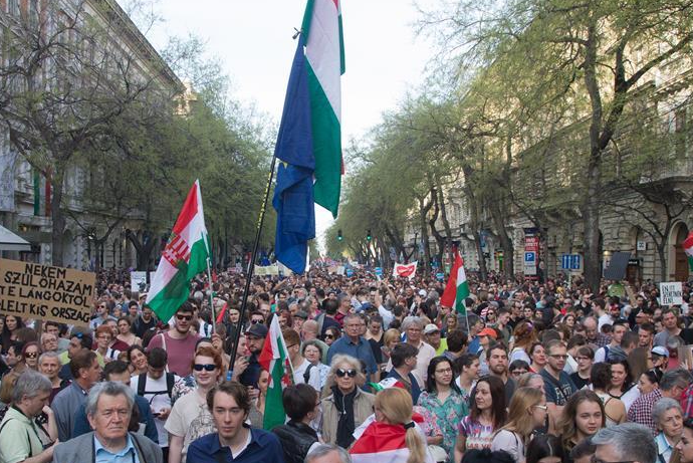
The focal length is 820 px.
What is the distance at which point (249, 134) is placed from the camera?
50549 mm

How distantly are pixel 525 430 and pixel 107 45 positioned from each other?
2804 cm

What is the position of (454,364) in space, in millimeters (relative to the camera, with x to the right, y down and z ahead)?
(1005, 1234, 7612)

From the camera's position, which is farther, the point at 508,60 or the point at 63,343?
the point at 508,60

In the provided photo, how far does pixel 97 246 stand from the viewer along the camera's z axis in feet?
135

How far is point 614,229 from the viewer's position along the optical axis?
44328 millimetres

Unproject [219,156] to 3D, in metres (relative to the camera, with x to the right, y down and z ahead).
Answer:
(-6.54, -3.88, 42.69)

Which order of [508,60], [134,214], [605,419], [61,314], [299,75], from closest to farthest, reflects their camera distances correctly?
[605,419], [299,75], [61,314], [508,60], [134,214]

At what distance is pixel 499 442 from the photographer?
5.42 meters

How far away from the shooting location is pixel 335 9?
7.72m

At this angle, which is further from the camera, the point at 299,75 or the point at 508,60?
the point at 508,60

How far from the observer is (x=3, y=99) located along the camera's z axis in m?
27.2

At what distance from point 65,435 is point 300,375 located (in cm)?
302

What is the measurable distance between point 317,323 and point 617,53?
556 inches

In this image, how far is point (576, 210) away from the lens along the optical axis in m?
42.3

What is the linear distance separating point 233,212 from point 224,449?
43.4m

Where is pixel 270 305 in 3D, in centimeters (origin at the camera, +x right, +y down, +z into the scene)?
(-167, 164, 1824)

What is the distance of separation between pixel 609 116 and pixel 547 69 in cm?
318

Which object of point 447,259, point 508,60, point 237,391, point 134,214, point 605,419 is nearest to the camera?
point 237,391

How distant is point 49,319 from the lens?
33.6 ft

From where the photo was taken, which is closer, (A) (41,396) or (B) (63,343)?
(A) (41,396)

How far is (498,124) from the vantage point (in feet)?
108

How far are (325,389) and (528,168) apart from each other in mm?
22647
